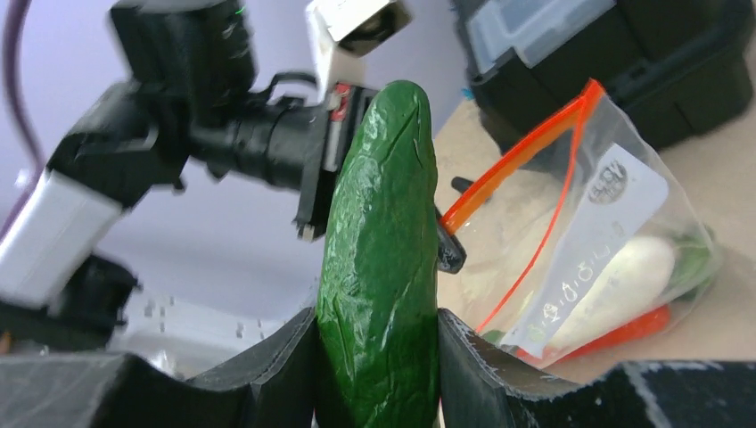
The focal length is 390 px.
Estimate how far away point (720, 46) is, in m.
0.290
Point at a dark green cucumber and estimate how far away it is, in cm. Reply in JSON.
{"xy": [376, 308], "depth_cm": 12.2}
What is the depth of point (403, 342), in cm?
12.3
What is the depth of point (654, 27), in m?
0.288
